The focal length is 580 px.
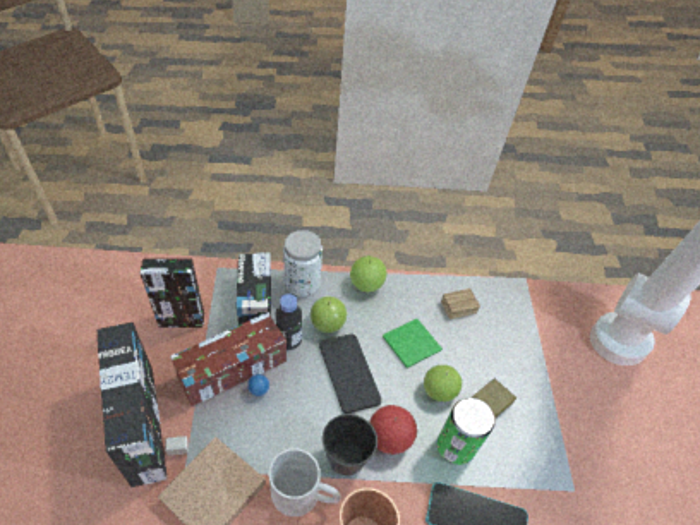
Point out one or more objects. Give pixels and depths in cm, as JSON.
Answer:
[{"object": "box", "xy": [174, 292], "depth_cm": 101.2}]

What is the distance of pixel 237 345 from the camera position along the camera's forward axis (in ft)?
3.275

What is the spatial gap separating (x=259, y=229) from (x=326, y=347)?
44.63 inches

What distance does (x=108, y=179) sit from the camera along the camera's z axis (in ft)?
7.424

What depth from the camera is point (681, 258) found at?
0.920m

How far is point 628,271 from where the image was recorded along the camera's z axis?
2.134m

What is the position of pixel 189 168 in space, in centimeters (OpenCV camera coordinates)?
(-65.4, -38.1, 233.0)

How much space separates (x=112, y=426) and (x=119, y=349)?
0.133m

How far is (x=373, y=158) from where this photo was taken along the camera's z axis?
2.230 metres

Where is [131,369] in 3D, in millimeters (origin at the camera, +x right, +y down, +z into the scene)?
(-339, 166, 856)

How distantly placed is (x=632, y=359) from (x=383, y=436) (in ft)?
1.622

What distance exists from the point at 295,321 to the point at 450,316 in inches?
12.51

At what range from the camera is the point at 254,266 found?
1.122 metres

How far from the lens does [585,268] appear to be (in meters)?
2.131

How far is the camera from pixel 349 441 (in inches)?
38.40
